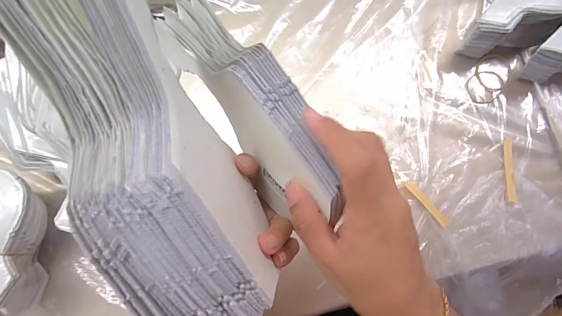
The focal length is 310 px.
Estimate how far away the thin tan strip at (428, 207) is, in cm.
39.6
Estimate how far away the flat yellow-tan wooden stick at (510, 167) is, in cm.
39.8
